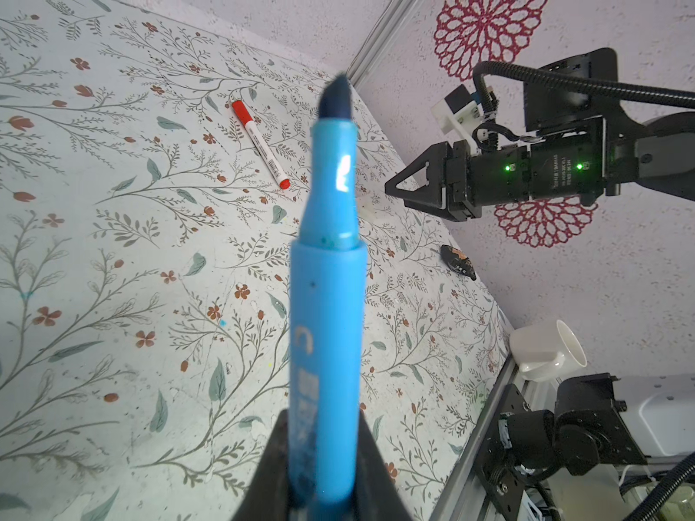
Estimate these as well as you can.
[INFO] depth reading for point (206,409): 22.3 centimetres
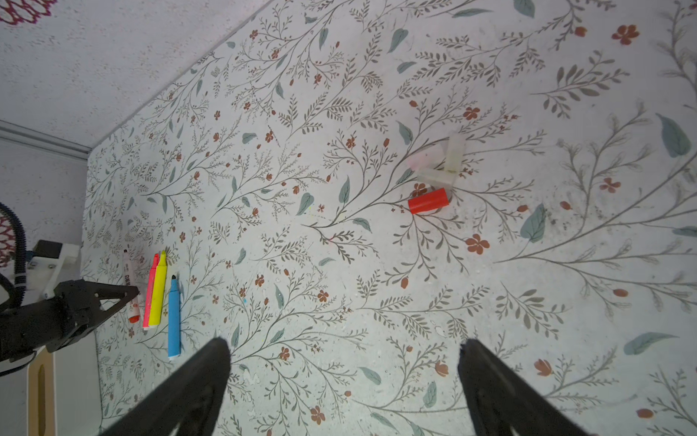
[INFO] depth reading for point (50,154): 64.9 centimetres
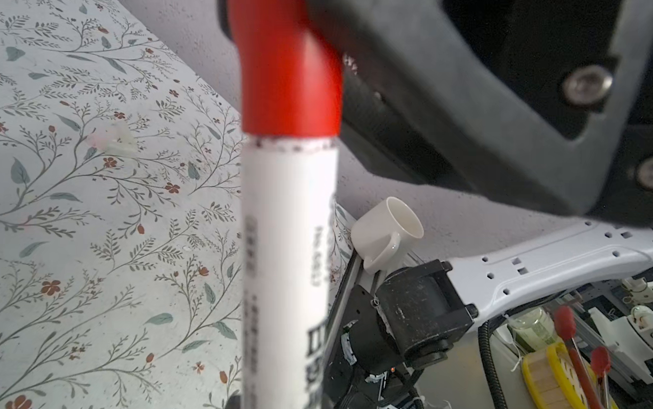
[INFO] depth reading for point (105,88): 44.0 centimetres
